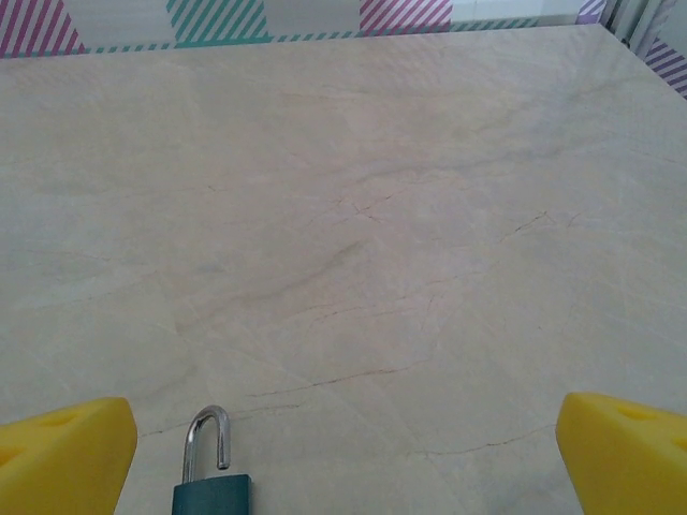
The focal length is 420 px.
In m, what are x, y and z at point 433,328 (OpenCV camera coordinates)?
(0.041, 0.030, 0.182)

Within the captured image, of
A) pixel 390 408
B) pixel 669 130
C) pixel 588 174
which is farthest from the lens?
pixel 669 130

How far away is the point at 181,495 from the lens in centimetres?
13.3

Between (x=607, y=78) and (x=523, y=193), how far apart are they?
6.29 inches

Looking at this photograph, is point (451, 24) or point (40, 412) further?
point (451, 24)

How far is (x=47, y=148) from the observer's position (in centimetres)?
27.7

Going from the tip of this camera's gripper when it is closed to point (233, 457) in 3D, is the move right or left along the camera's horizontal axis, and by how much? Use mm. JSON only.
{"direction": "left", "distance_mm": 39}

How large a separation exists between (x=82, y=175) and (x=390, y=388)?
0.226 meters

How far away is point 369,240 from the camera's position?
8.48 inches

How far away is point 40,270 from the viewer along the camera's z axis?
21.0 cm

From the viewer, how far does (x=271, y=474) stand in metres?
0.146

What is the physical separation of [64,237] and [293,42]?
9.95 inches

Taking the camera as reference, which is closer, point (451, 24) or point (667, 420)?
point (667, 420)

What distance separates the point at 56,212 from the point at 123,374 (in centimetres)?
12.1

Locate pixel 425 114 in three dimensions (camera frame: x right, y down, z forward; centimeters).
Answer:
(6.0, -9.9, 28.9)

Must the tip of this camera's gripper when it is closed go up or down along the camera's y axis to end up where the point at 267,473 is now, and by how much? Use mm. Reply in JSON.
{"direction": "down", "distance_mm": 40}

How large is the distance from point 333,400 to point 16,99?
1.119 feet

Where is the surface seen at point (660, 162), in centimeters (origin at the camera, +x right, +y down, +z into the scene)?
(19.2, -5.7, 24.8)

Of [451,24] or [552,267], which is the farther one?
[451,24]

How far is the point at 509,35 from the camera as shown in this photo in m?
0.365

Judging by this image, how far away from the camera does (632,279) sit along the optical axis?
195 mm

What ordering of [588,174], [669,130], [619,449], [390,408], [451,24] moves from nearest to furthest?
[619,449], [390,408], [588,174], [669,130], [451,24]

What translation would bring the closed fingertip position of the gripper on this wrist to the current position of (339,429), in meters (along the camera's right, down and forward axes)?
(-0.001, 0.028, 0.063)

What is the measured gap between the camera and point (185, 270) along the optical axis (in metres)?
0.207

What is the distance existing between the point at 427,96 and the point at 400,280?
0.170 m

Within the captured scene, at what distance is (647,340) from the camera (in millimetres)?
175

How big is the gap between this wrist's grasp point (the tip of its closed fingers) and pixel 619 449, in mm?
52
